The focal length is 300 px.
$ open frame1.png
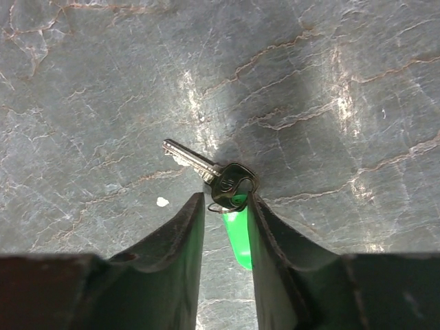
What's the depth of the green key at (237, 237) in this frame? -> about 16.0 cm
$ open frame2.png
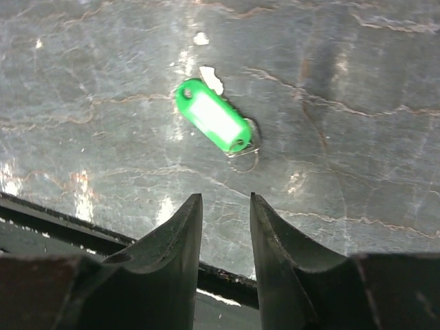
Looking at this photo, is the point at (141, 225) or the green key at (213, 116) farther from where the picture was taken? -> the point at (141, 225)
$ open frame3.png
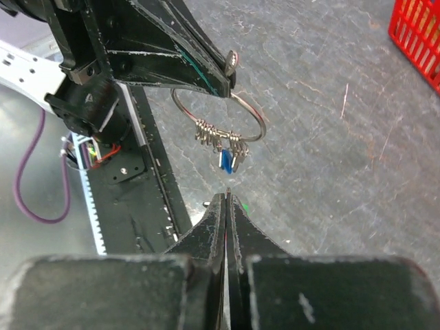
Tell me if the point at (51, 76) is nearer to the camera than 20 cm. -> no
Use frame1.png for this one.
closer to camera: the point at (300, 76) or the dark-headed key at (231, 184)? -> the point at (300, 76)
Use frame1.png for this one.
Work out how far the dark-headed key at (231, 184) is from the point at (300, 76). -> about 6.1 cm
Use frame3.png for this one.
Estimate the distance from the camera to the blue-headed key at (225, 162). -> about 31.8 cm
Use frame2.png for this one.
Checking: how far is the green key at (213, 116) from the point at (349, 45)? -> about 7.5 cm
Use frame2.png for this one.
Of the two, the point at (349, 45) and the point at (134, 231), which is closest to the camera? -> the point at (349, 45)
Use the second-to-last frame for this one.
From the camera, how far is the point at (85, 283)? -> about 3.7 cm
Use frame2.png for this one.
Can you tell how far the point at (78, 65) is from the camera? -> about 17.3 cm
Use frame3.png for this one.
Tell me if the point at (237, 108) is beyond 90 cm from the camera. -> no
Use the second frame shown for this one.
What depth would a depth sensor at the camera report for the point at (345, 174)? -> about 16.2 cm
